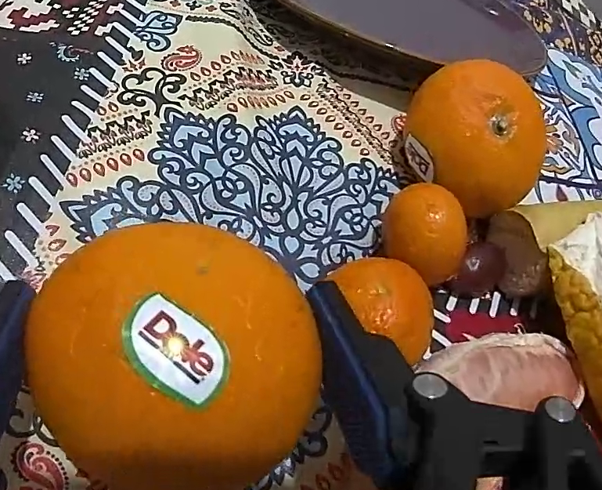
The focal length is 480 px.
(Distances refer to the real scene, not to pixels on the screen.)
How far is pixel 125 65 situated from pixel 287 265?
0.10 meters

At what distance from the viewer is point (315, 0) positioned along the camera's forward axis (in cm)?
24.4

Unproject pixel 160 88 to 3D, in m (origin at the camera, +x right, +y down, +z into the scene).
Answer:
(-0.053, -0.060, 0.173)

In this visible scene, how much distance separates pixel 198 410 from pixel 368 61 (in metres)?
0.20

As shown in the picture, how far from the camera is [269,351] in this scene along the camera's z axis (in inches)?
3.49

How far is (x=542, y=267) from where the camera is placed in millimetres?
160

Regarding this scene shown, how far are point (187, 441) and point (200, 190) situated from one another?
9.4cm

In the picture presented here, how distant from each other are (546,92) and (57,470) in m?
0.30

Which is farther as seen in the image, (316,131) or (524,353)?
(316,131)

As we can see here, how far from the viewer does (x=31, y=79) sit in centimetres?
15.3

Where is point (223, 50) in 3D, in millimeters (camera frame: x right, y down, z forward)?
(-31, -81, 189)

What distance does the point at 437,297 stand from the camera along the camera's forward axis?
0.17m

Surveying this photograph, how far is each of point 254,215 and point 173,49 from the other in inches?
3.39

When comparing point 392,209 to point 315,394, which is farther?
point 392,209

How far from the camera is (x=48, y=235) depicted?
0.414 ft

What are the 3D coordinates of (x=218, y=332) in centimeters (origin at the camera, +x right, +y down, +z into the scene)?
(-1.4, 1.6, 8.4)

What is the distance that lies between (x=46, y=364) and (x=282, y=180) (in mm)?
107

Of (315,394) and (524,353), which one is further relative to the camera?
(524,353)

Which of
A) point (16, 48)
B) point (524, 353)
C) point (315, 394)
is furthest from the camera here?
point (16, 48)

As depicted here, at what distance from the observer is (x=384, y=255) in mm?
167

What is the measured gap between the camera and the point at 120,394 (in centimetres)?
7.5

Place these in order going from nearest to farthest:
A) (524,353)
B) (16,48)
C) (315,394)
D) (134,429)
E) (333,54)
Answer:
(134,429), (315,394), (524,353), (16,48), (333,54)

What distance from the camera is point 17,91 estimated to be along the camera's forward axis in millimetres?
147
